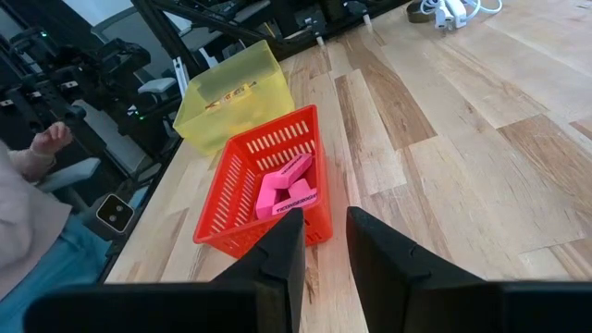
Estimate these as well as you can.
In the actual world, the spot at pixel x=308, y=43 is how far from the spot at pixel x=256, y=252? ~69.8cm.
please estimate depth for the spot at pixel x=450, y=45 ~41.8cm.
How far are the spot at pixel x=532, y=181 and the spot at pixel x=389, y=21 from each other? ~49.1cm.
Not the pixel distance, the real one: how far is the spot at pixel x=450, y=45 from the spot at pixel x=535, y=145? ~23.6cm.
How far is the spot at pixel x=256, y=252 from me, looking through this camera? ~7.1cm.
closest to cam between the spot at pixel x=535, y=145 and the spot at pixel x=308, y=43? The spot at pixel x=535, y=145.
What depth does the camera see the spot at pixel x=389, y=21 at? ~60.2cm.
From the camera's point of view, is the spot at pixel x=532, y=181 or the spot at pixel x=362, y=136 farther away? The spot at pixel x=362, y=136.
